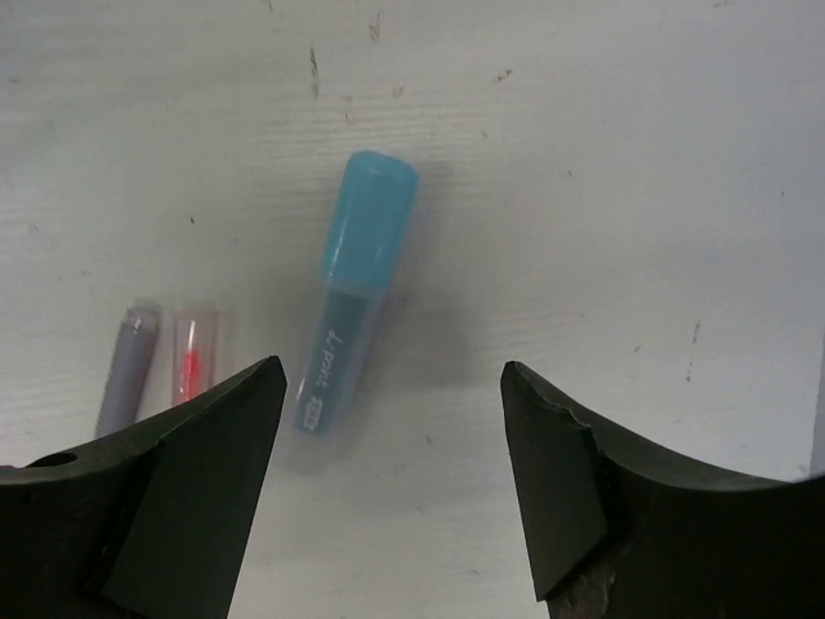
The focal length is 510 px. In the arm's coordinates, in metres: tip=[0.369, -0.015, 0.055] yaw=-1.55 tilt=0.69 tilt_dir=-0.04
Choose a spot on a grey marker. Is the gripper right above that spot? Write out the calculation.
Grey marker: at (138, 328)
Spot straight below the gripper: (390, 340)
Error right in the image ≈ -0.091 m
Error up in the image ≈ 0.005 m
Image right, in the arm's axes = (cos(yaw), sin(yaw)) = (cos(-1.55), sin(-1.55)) = (0.021, -1.000)
Image up, in the arm's axes = (-sin(yaw), cos(yaw)) = (1.000, 0.021)
Move = error right × image right + error up × image up = -0.091 × (0.021, -1.000) + 0.005 × (1.000, 0.021) = (0.003, 0.091) m
Goal = tip + move = (0.369, -0.015) + (0.003, 0.091) = (0.372, 0.076) m
Distance to move = √(0.003² + 0.091²) = 0.091 m
Lined up (within 0.02 m)? 0.091 ≥ 0.02, so no
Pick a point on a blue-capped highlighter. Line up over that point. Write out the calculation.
Blue-capped highlighter: at (379, 183)
Spot straight below the gripper: (390, 340)
Error right in the image ≈ -0.004 m
Error up in the image ≈ 0.055 m
Image right, in the arm's axes = (cos(yaw), sin(yaw)) = (cos(-1.55), sin(-1.55)) = (0.021, -1.000)
Image up, in the arm's axes = (-sin(yaw), cos(yaw)) = (1.000, 0.021)
Move = error right × image right + error up × image up = -0.004 × (0.021, -1.000) + 0.055 × (1.000, 0.021) = (0.055, 0.005) m
Goal = tip + move = (0.369, -0.015) + (0.055, 0.005) = (0.424, -0.010) m
Distance to move = √(0.055² + 0.005²) = 0.055 m
Lined up before the move (within 0.02 m)? 0.055 ≥ 0.02, so no
